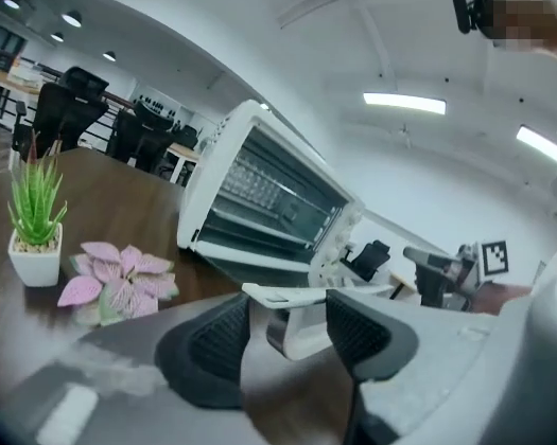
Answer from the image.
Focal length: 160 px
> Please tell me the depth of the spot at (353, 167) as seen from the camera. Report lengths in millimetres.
roughly 3096 millimetres
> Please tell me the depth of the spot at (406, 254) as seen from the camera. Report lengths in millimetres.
roughly 250 millimetres
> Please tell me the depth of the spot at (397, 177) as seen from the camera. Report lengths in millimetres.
roughly 2439 millimetres
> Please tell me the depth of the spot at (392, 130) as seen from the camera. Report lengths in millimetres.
roughly 2315 millimetres
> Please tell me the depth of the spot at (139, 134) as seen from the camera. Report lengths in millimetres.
roughly 962 millimetres
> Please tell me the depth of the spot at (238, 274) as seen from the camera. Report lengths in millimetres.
roughly 275 millimetres
